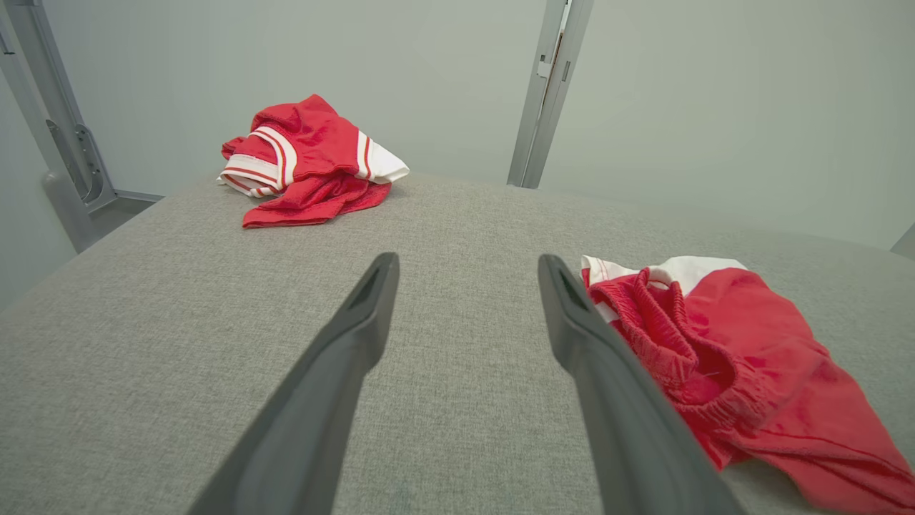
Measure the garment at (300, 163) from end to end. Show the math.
Actual size ≈ 15.3 cm
Edges: (229, 186), (372, 140)
Size in pixels = √((372 - 229)² + (186 - 140)²) = 150 px
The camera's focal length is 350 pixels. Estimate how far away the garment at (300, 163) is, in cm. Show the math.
Distance from the camera = focal length × actual size / size in pixels = 350 × 15.3 / 150 = 35.7 cm
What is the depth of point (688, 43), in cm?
61.6
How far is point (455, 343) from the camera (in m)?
0.226
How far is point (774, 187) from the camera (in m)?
0.752
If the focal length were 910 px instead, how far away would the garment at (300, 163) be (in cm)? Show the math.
Distance from the camera = focal length × actual size / size in pixels = 910 × 15.3 / 150 = 92.8 cm
